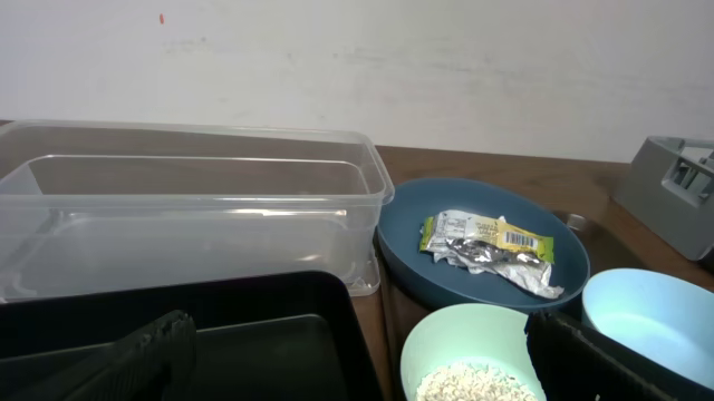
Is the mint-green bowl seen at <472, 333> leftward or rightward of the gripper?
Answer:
right
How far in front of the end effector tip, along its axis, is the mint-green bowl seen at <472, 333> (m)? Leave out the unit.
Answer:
0.124
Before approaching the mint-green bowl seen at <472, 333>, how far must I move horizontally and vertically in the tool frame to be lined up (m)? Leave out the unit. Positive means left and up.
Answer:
(-0.083, -0.131)
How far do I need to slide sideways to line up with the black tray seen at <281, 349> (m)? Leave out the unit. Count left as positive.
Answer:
+0.057
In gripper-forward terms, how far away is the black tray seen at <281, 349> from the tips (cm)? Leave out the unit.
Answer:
12.2
